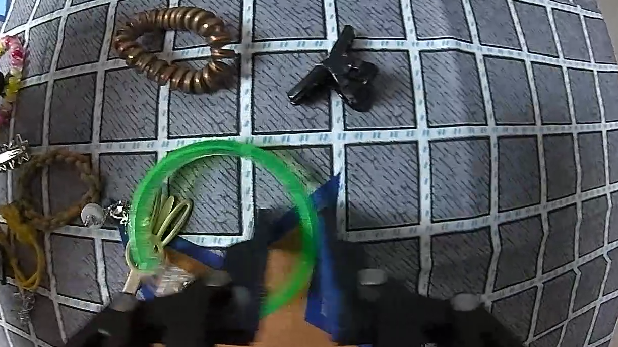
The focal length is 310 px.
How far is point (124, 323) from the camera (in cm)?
6.1
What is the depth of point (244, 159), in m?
0.124
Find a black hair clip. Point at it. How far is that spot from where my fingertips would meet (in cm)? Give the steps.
Where the fingertips would meet: at (293, 226), depth: about 12.9 cm
Black hair clip: at (351, 75), depth: about 12.1 cm
Forward = object depth - fingertip depth = 12.1 - 12.9 = -0.8 cm
Right of the fingertips: about 2.3 cm
Down from the fingertips: about -6.3 cm
Total distance = sqrt(forward^2 + right^2 + down^2) = sqrt((-0.8)^2 + 2.3^2 + (-6.3)^2) = 6.8 cm
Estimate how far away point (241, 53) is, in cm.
13.0
